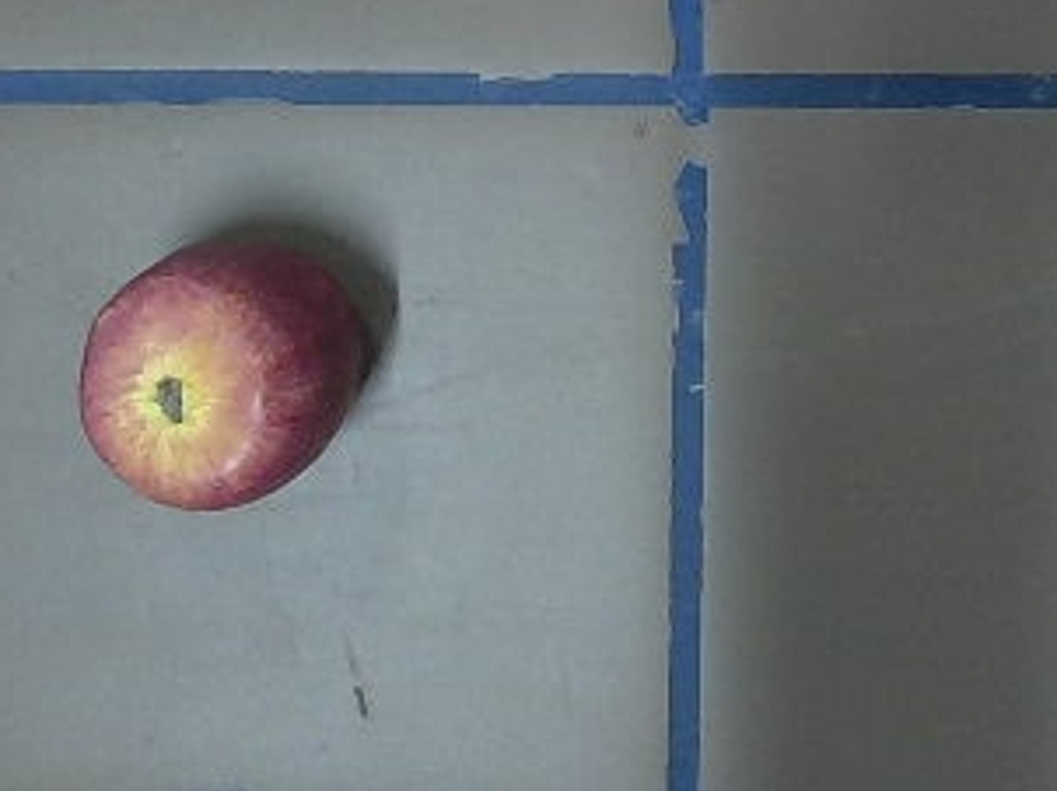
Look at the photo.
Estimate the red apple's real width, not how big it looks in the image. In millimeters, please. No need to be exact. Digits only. 82
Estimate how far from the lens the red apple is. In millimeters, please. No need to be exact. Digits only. 434
